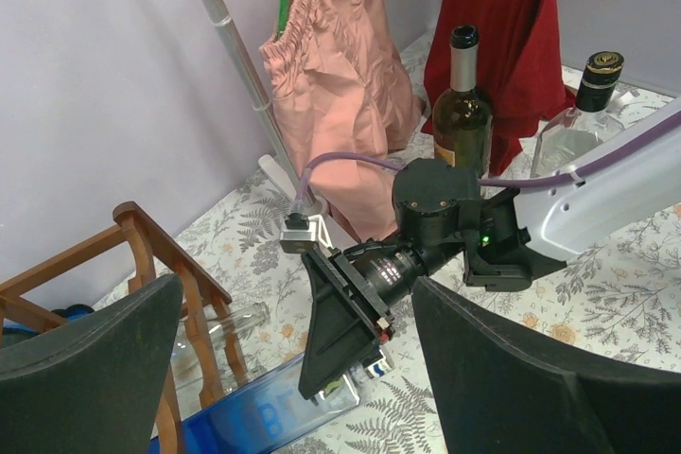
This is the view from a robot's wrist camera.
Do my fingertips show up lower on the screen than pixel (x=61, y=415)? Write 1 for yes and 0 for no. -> 0
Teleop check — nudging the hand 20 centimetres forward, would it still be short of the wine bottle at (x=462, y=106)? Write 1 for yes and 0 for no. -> 1
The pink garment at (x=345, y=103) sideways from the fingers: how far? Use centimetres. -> 4.9 centimetres right
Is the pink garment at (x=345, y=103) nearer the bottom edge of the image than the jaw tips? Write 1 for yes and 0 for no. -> 0
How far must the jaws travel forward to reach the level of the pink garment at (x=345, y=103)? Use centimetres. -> 33.1 centimetres
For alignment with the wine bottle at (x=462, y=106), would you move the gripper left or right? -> Right
